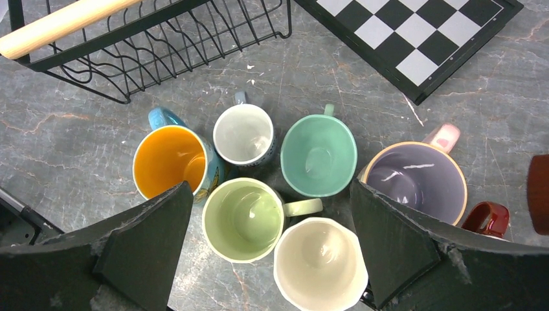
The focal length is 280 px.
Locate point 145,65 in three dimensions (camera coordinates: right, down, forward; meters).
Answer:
(-0.208, -0.147, 0.453)

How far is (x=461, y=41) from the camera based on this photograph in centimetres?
33.7

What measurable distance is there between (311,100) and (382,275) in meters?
0.31

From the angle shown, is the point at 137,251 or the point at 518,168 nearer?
the point at 137,251

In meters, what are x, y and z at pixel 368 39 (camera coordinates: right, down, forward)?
(0.123, -0.150, 0.358)

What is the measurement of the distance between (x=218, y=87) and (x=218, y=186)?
0.585 feet

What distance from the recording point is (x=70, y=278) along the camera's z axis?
6.0 centimetres

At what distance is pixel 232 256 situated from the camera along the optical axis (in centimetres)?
29.4

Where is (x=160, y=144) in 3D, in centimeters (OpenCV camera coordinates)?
(-12.5, -1.4, 31.0)

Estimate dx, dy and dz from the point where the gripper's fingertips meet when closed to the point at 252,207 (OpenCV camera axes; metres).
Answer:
(-0.025, 0.050, 0.223)

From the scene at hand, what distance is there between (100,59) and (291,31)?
32.5cm

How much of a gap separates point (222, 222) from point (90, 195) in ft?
0.79

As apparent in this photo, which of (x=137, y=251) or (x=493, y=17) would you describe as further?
(x=493, y=17)

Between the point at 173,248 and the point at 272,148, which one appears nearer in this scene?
the point at 173,248

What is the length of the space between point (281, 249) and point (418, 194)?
0.628 feet

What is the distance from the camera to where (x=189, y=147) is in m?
0.34

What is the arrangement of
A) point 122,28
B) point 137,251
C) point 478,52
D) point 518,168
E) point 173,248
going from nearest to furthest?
1. point 137,251
2. point 173,248
3. point 122,28
4. point 518,168
5. point 478,52

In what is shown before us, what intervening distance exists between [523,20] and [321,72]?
26.9cm

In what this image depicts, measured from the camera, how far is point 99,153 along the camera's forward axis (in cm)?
43.6

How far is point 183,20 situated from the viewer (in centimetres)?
45.6

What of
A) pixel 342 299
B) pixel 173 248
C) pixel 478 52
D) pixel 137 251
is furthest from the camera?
pixel 478 52

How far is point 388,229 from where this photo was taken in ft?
0.33

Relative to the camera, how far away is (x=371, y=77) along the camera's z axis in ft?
1.26

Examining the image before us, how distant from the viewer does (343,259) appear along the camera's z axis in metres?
0.25

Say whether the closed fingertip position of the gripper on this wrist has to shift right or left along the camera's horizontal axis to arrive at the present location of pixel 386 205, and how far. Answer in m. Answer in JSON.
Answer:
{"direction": "right", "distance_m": 0.044}

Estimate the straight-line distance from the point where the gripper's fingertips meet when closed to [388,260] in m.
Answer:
0.07

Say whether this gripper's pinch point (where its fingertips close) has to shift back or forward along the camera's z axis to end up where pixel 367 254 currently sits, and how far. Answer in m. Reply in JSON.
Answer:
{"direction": "back", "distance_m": 0.027}
